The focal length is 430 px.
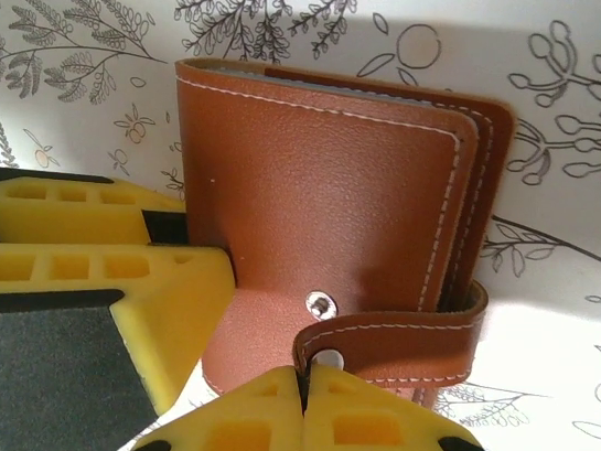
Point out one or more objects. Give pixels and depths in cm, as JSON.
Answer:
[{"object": "card holder", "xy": [328, 204], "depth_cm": 9.2}]

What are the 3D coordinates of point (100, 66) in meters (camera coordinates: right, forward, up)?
(-0.065, 0.138, 0.051)

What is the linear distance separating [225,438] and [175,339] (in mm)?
34

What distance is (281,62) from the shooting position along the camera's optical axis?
10.5 cm

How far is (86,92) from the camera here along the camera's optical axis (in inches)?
5.77

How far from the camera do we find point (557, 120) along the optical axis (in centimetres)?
8.2

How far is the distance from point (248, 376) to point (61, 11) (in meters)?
0.131

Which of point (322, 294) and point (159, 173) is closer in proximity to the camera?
point (322, 294)

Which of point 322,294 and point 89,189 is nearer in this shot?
point 322,294

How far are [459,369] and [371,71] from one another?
2.67 inches

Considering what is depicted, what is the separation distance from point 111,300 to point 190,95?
0.048 meters

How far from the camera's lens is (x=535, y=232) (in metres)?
0.092

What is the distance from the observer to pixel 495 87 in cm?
8.4

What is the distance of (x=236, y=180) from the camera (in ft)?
0.335

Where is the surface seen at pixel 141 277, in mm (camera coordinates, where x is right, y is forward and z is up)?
(-36, 96, -12)

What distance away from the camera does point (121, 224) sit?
12.5cm

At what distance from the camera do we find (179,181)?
0.142m

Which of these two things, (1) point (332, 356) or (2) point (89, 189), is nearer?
(1) point (332, 356)
